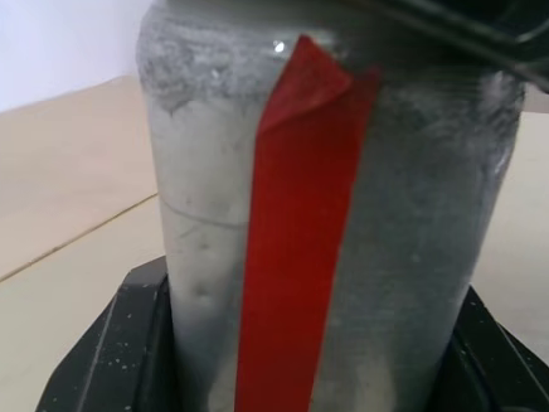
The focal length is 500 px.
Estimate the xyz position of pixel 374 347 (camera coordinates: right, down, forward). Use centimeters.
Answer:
(1.2, 1.8, 6.2)

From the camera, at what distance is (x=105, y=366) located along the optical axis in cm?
6.1

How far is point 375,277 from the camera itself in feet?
0.19

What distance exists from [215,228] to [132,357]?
2.1 centimetres

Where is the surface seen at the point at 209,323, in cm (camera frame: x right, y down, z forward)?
(-0.8, 1.5, 6.3)

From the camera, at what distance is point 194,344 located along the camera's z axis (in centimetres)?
6.6

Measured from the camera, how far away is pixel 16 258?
0.32 metres

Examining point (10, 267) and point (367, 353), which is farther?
point (10, 267)

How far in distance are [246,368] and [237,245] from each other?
17mm

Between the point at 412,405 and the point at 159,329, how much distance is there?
3.7cm

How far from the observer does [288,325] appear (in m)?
0.06

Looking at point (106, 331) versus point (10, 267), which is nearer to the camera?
point (106, 331)

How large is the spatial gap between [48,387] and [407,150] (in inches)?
2.06

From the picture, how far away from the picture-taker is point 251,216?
0.06 metres

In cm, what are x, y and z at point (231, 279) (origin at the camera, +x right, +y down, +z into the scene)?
(-0.5, 0.9, 5.9)

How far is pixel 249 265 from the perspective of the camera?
58 millimetres

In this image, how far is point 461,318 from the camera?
7.4 cm

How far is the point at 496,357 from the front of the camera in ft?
0.22
